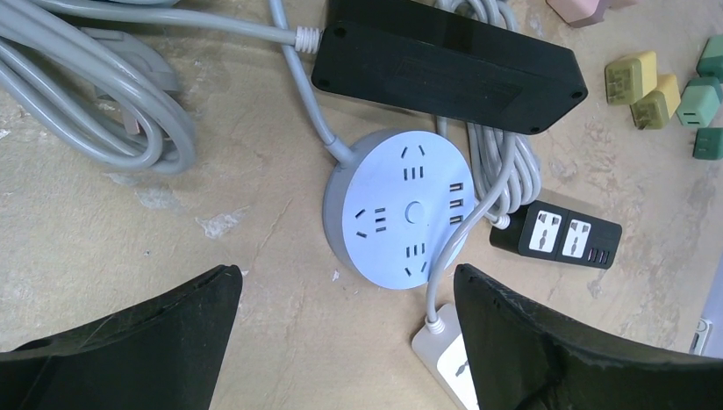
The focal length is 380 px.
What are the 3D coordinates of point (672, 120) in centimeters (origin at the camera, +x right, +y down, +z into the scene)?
(38.1, -10.3, 45.3)

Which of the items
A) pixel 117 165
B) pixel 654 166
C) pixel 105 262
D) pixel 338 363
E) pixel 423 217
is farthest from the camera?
pixel 654 166

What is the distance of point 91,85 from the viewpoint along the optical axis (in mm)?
180

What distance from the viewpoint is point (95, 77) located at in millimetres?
147

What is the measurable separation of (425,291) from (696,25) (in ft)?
1.517

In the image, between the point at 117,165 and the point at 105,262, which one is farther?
the point at 105,262

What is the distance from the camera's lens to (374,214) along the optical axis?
0.776 feet

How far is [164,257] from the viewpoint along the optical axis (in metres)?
0.210

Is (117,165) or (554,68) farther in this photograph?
(554,68)

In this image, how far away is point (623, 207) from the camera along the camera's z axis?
0.434 meters

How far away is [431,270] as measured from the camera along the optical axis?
268mm

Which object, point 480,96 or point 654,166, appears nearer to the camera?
point 480,96

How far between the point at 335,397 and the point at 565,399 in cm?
25.1

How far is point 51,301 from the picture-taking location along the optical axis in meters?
0.189

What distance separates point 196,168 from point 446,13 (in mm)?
157

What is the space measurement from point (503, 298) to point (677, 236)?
1.910 feet

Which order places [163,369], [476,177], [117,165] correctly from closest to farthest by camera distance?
[163,369] < [117,165] < [476,177]

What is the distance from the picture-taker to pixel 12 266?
0.588 ft

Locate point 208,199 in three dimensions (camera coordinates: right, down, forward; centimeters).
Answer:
(-8.8, -0.3, 21.6)

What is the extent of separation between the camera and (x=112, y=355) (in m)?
0.073

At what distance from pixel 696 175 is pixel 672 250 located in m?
0.109

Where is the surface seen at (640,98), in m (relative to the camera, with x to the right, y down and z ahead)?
(0.292, -0.111, 0.388)

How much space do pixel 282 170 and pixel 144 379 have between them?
0.162 metres
